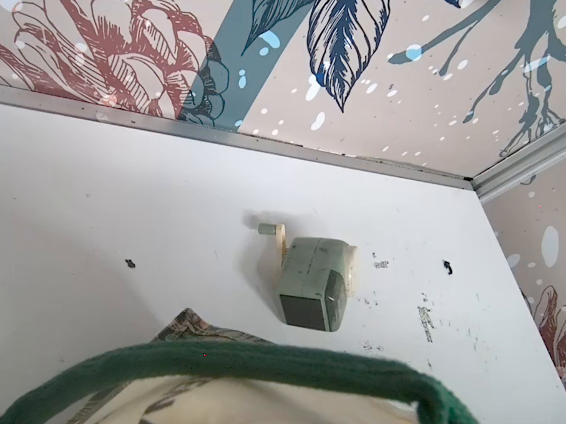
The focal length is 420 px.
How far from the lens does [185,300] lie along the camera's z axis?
0.38m

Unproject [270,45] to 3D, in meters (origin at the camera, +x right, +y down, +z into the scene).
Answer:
(-0.019, -0.166, 0.479)

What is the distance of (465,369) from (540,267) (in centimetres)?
34.9

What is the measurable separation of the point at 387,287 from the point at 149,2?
0.42m

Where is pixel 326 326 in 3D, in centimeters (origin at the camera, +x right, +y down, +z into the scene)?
(3.8, 10.4, 41.1)

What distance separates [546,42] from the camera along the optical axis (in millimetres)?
628

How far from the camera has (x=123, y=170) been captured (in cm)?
40.1

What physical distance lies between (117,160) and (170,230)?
84mm

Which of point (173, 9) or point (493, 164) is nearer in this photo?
point (173, 9)

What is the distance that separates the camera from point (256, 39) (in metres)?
0.46

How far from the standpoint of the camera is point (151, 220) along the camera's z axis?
39.5cm

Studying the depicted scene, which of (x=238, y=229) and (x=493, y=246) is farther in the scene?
(x=493, y=246)

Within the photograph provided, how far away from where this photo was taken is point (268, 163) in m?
0.54

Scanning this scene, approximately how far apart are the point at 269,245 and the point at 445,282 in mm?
316

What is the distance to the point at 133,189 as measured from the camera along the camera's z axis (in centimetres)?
39.8

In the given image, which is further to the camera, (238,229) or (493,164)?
(493,164)

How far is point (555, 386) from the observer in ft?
2.34
